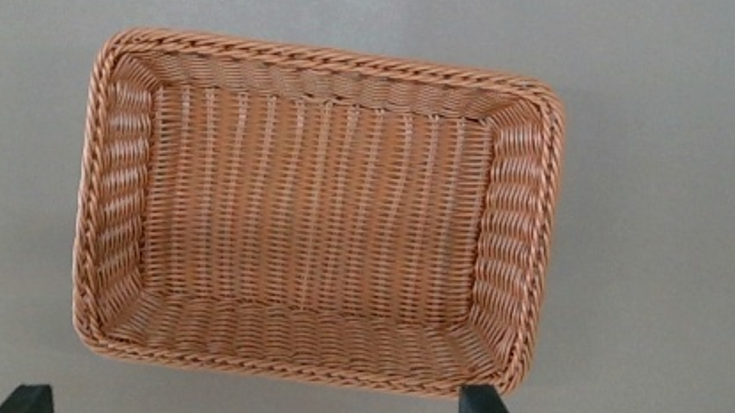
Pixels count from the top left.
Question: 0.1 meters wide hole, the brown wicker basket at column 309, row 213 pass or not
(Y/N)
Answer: N.

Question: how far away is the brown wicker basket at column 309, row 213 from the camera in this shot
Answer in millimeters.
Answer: I'd say 558 millimeters.

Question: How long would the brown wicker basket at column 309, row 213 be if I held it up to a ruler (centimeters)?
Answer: Roughly 34 centimeters.

